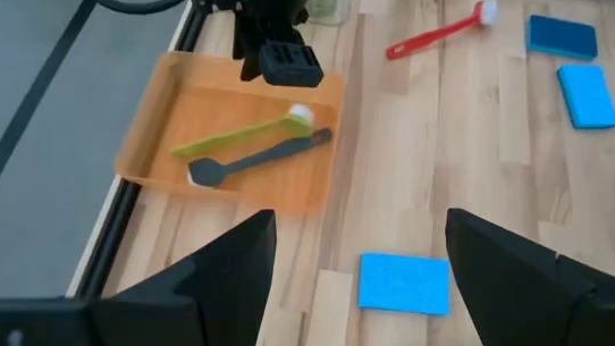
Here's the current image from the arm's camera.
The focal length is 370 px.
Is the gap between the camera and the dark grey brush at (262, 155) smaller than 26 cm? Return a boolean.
false

